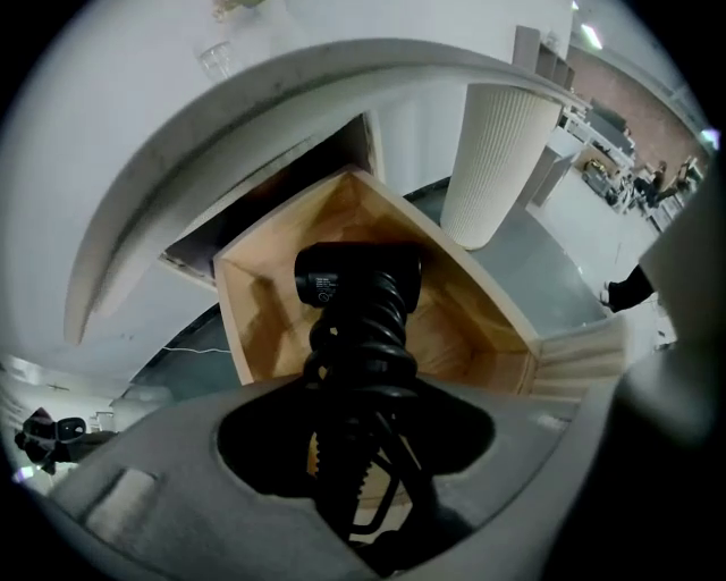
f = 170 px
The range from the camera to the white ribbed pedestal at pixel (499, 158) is 13.9 inches.
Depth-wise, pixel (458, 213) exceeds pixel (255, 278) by 15.7 inches.
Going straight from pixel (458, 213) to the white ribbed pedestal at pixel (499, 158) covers 11.6 inches.
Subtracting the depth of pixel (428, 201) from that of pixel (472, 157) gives -18.7 inches.
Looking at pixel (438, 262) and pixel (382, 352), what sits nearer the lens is pixel (382, 352).
